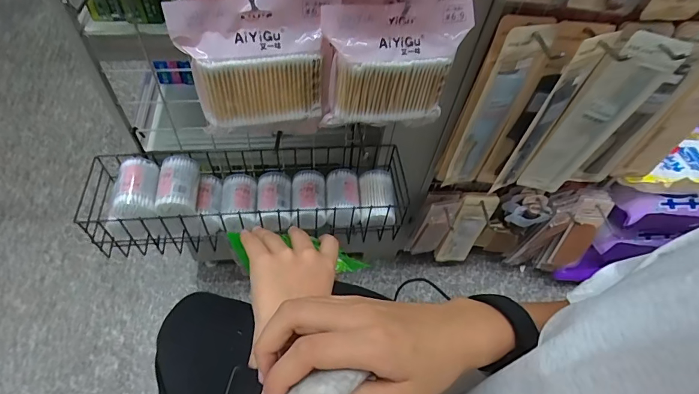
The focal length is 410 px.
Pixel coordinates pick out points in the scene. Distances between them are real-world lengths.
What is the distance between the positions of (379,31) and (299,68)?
0.081 m

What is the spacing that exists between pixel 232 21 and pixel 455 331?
30.5 centimetres

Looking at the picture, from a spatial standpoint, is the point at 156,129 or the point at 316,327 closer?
the point at 316,327

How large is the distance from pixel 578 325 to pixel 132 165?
1.844 ft

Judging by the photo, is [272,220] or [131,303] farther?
[131,303]

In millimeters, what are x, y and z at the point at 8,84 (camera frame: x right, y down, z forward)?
(-930, -305, 1094)

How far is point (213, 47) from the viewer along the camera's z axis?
355 millimetres

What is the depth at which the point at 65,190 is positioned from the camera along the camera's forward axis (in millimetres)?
938

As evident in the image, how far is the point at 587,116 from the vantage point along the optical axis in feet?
1.819

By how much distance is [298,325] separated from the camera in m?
0.238

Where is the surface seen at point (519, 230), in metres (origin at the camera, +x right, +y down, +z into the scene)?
(0.322, 0.064, 0.774)

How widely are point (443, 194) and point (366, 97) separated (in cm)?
37.7

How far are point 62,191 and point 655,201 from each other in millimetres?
1283

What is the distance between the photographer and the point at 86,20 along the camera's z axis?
45.0 centimetres

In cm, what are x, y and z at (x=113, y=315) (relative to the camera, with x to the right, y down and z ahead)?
(-47.6, 23.9, 81.1)

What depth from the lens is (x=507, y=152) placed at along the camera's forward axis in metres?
0.643

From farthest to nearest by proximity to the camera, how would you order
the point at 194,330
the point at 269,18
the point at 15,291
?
the point at 15,291 → the point at 194,330 → the point at 269,18

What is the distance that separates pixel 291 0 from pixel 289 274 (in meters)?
0.232

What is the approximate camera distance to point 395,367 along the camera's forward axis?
238 mm

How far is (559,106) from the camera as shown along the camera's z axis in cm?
55.1

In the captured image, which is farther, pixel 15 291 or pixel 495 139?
pixel 15 291

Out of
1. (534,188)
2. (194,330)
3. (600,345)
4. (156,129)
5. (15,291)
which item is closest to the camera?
(600,345)

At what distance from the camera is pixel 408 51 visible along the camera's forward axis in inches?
15.10
